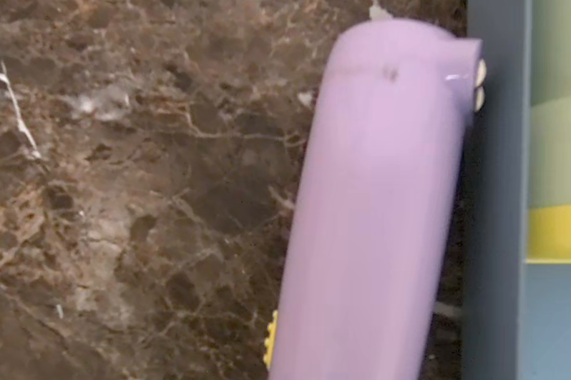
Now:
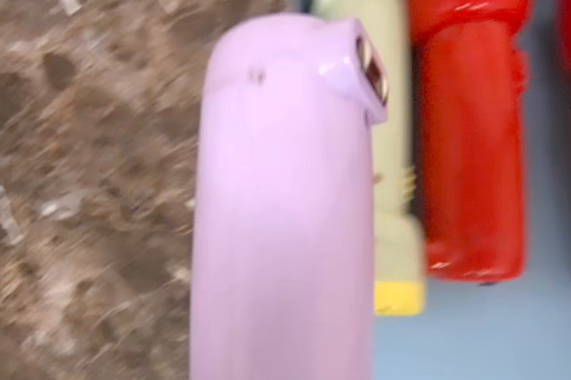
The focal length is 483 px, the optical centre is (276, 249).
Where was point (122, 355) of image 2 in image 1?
[205, 326]
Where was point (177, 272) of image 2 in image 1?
[286, 201]
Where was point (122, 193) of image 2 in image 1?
[199, 81]
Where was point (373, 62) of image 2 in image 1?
moved
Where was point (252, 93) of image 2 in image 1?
moved
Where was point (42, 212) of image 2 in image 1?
[76, 110]
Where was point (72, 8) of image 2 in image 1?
out of view
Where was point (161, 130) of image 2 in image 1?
out of view
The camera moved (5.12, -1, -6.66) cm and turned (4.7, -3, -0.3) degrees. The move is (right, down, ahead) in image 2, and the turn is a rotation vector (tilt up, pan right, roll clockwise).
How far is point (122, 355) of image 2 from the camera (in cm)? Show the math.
In image 1: (205, 326)
Lens distortion: small, but non-square pixels can throw off triangulation
Estimated depth ≈ 20.2 cm
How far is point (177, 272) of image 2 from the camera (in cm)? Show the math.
In image 1: (286, 201)
Lens distortion: small
Without the rotation = (286, 201) rotated by (-4.7, 3, 0.3) degrees = (311, 241)
Disparity in x = 311 - 177 = 134 px
Pixels from centre = 311 - 276 = 35 px
Depth = (focal length × move right - pixels from centre × move ahead) / disparity = (483 × 5.12 - 35 × (-6.66)) / 134 = (2472.96 - (-233.1)) / 134 = 2706.06 / 134 = 20.2 cm
